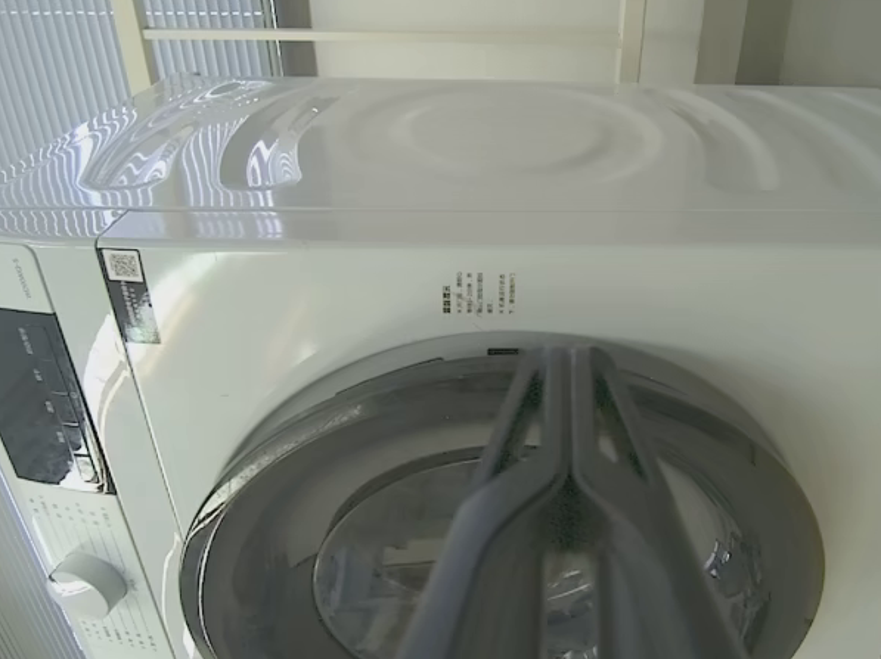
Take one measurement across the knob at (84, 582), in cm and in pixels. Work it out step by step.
True span ≈ 5.5 cm
Edge pixels: (66, 557), (108, 614)
Span in the image = √((108 − 66)² + (614 − 557)²) = 71 px
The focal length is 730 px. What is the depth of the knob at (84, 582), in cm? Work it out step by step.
Depth = focal length × true span / span in the image = 730 × 5.5 / 71 = 56.5 cm
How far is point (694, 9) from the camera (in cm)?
115.8
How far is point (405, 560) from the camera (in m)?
0.55
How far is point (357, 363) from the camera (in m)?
0.46
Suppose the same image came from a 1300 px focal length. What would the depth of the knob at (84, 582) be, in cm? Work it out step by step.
Depth = focal length × true span / span in the image = 1300 × 5.5 / 71 = 100.7 cm
